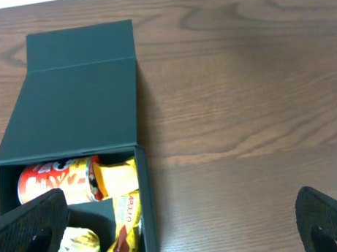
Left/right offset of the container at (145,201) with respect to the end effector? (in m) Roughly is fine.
Left by 0.05m.
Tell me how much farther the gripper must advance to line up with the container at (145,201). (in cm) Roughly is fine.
19cm.
